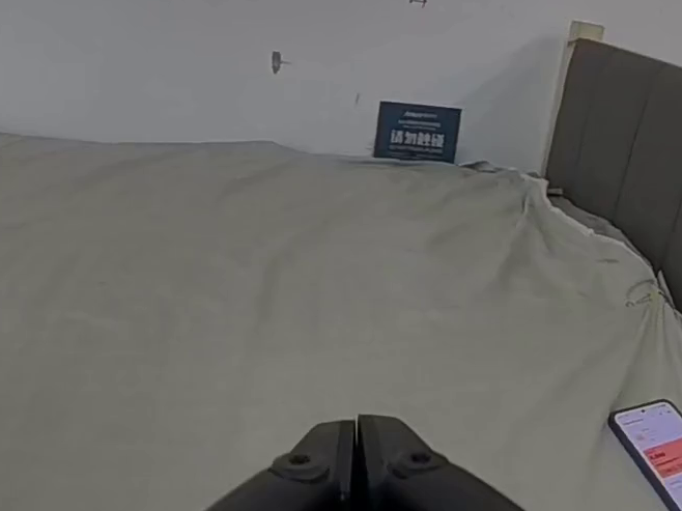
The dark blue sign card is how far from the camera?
1251 mm
